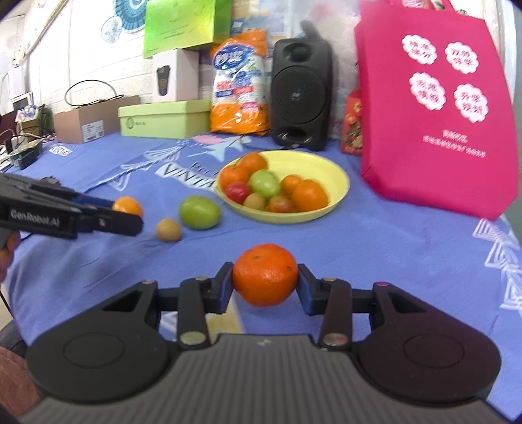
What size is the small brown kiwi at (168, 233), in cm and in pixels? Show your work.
True span ≈ 2.5 cm
Opposite edges: (167, 242), (170, 218)
Span in the image = √((170 - 167)² + (242 - 218)²) = 24 px
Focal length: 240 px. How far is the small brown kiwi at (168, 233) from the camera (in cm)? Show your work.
Distance = focal length × true span / span in the image = 240 × 2.5 / 24 = 25.0 cm
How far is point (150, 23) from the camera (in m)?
0.503
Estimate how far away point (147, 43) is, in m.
0.536
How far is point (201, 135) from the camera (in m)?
0.564
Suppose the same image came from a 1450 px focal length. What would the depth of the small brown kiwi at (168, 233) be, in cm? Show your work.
Distance = focal length × true span / span in the image = 1450 × 2.5 / 24 = 151.0 cm
